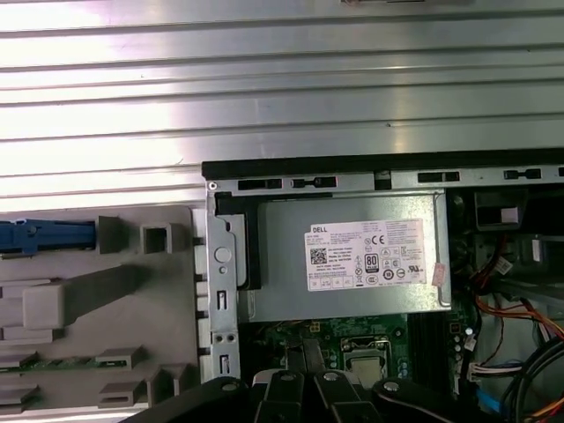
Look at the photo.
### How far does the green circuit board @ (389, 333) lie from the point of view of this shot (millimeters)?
361mm or so.

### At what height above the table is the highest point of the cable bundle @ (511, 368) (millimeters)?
It reaches 58mm.

